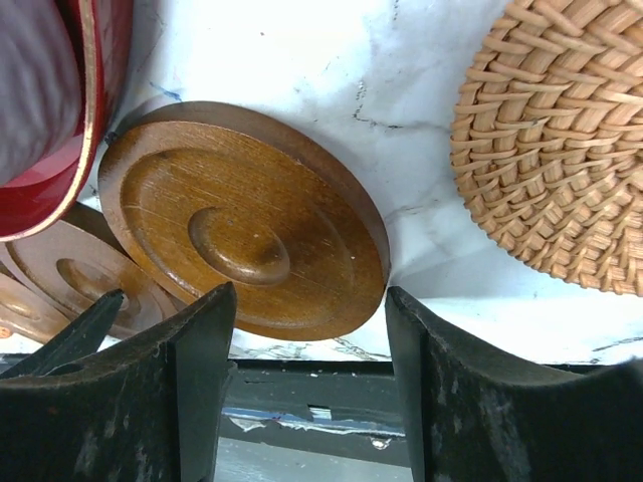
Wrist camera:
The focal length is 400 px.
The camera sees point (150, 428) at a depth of 8 centimetres.
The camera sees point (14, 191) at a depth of 17 centimetres.
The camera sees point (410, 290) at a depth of 15 centimetres.
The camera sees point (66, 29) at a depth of 10 centimetres.
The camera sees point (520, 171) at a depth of 10 centimetres.
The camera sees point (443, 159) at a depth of 11 centimetres.
